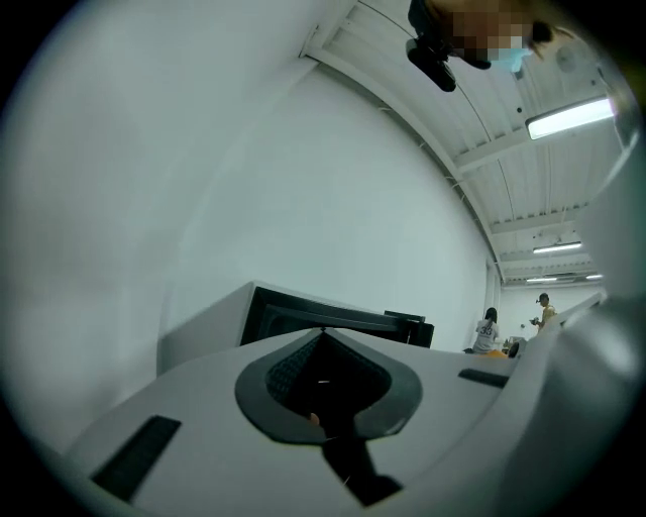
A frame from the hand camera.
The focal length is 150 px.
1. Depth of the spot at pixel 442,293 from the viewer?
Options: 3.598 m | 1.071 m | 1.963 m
1.071 m
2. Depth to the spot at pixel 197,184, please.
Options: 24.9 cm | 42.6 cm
42.6 cm
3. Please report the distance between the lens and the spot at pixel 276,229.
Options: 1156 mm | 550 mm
550 mm
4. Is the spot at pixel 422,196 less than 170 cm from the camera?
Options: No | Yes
Yes
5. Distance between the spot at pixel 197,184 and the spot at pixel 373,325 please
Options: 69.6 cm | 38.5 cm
69.6 cm
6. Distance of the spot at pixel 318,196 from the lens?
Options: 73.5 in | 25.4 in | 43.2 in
25.4 in
